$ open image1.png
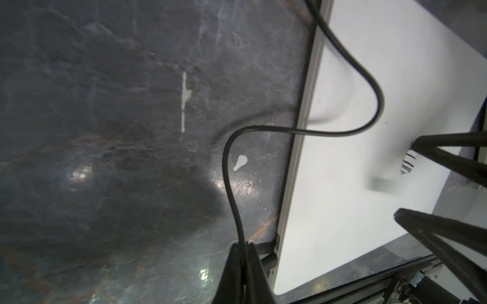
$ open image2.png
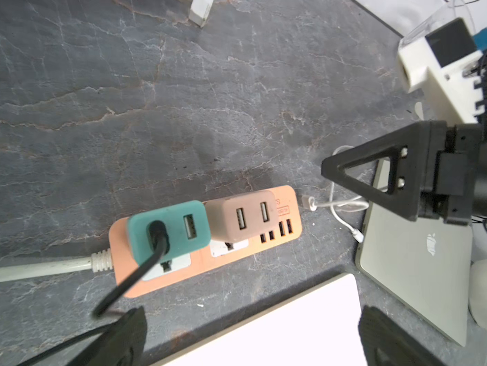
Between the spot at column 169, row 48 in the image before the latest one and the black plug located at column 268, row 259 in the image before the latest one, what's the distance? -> 0.144 m
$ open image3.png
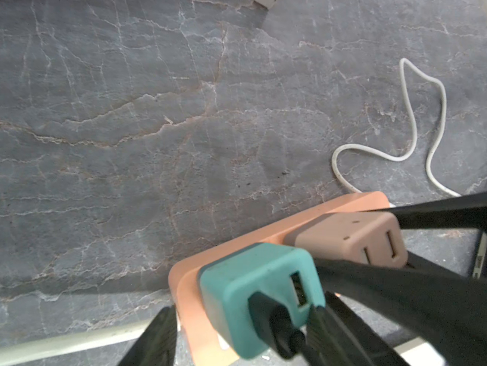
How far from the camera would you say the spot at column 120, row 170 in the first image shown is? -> 0.079 m
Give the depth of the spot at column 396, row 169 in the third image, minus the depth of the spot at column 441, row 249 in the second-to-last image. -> -0.155 m
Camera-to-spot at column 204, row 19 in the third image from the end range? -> 0.074 m
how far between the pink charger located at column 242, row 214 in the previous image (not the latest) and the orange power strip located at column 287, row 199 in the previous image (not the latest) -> 0.056 m
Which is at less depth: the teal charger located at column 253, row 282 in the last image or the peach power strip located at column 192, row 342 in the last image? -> the teal charger
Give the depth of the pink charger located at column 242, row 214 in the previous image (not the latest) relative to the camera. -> 0.147 m
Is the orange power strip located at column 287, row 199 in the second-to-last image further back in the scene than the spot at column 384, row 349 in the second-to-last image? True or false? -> true
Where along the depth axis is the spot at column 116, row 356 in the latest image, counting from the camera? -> 0.147 m
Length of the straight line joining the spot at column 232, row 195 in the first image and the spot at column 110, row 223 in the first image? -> 0.063 m
